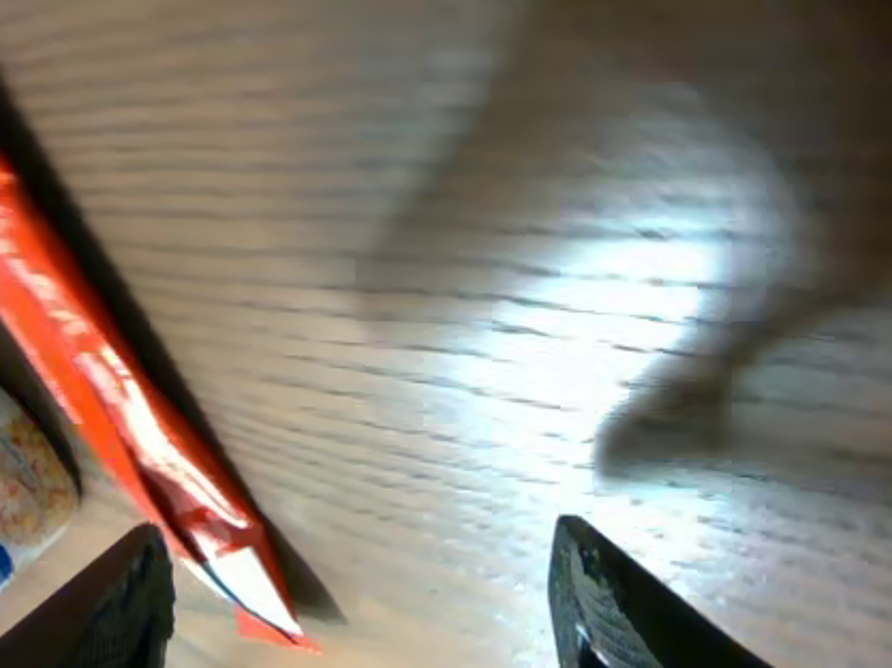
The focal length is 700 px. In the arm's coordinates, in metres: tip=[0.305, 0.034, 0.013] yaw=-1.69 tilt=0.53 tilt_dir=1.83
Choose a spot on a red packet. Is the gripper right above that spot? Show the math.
Red packet: at (137, 435)
Where the gripper would land: (432, 449)
Error right in the image: about -0.061 m
Error up in the image: about -0.019 m, after correcting for the viewing angle (in raw pixels, the point is above the landing spot)
Image right, in the arm's axes = (cos(yaw), sin(yaw)) = (cos(-1.69), sin(-1.69)) = (-0.119, -0.993)
Image up, in the arm's axes = (-sin(yaw), cos(yaw)) = (0.993, -0.119)
Move = error right * image right + error up * image up = -0.061 * (-0.119, -0.993) + (-0.019) * (0.993, -0.119) = (-0.012, 0.063) m
New position = tip + move = (0.305, 0.034) + (-0.012, 0.063) = (0.293, 0.097) m
Distance to move = sqrt((-0.012)^2 + 0.063^2) = 0.064 m
Lined up (within 0.02 m)? 0.064 >= 0.02, so no
